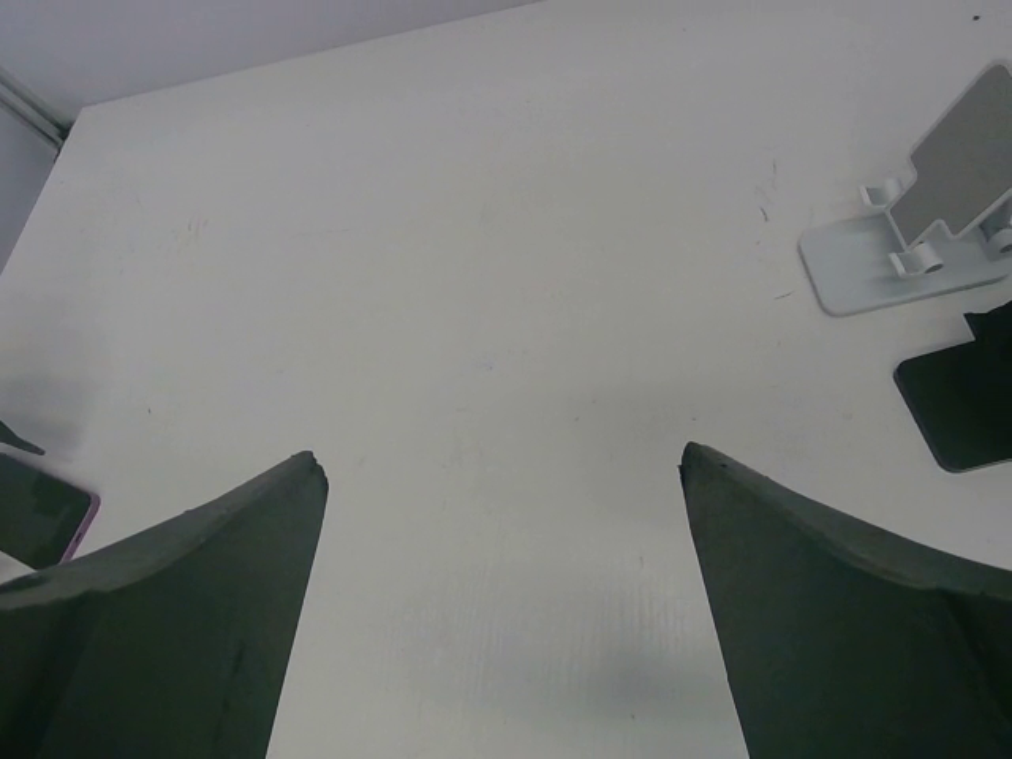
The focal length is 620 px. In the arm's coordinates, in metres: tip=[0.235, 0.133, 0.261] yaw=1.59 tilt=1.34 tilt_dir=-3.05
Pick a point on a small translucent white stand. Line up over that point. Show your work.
Small translucent white stand: at (957, 204)
Going straight down, the gripper lands at: (630, 593)
Gap right in the image ≈ 0.202 m
Gap up in the image ≈ 0.183 m
Image right, in the arm's axes = (cos(yaw), sin(yaw)) = (cos(1.59), sin(1.59)) = (-0.019, 1.000)
Image up, in the arm's axes = (-sin(yaw), cos(yaw)) = (-1.000, -0.019)
Move = gap right * image right + gap up * image up = 0.202 * (-0.019, 1.000) + 0.183 * (-1.000, -0.019) = (-0.187, 0.199) m
Target = tip + move = (0.235, 0.133) + (-0.187, 0.199) = (0.048, 0.332) m
Length of the move = sqrt((-0.187)^2 + 0.199^2) = 0.273 m
Lined up before moving (within 0.02 m)? 0.273 >= 0.02, so no
